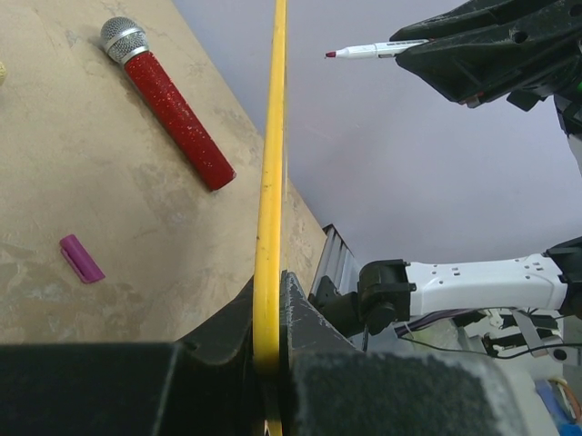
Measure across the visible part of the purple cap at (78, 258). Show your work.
Physical size ≈ 4.1 cm
Edge pixels: (63, 238), (95, 281)
Size in the image = sqrt((95 - 63)^2 + (281 - 238)^2) = 54 px
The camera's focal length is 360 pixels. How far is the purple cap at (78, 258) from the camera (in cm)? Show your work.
Distance from the camera = focal length * physical size / size in the image = 360 * 4.1 / 54 = 27.3 cm
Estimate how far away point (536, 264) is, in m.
0.472
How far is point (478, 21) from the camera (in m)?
0.248
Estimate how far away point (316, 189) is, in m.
0.779
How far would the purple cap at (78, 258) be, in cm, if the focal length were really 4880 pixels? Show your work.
Distance from the camera = focal length * physical size / size in the image = 4880 * 4.1 / 54 = 370.5 cm
